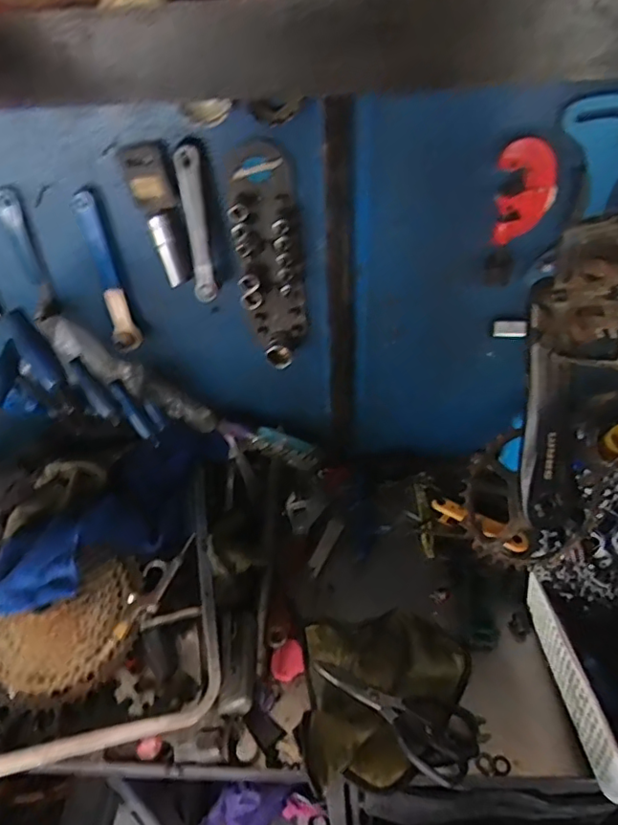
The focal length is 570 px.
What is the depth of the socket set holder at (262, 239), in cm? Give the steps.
Edge pixels: (251, 140), (288, 366)
Real size parallel to the image plane: about 25.8 cm
Apparent size = sqrt((288 - 251)^2 + (366 - 140)^2) = 229 px
Depth = focal length * real size / apparent size = 570 * 25.8 / 229 = 64.2 cm
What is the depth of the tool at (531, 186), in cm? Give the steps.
Edge pixels: (526, 136), (517, 238)
Real size parallel to the image plane: about 10.2 cm
Apparent size = sqrt((526 - 517)^2 + (238 - 136)^2) = 102 px
Depth = focal length * real size / apparent size = 570 * 10.2 / 102 = 57.0 cm
